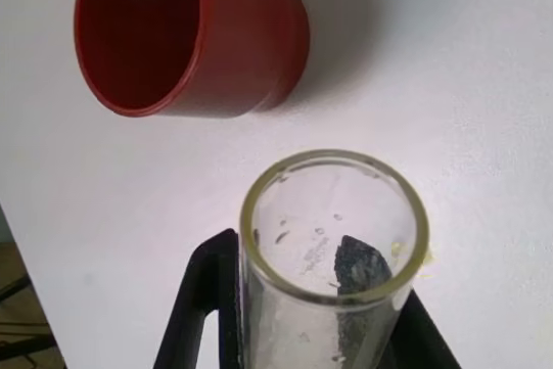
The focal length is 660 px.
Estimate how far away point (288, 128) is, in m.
0.351
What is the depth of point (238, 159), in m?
0.374
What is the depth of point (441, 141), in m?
0.302
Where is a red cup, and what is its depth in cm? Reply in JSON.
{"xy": [232, 29], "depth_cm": 27.5}
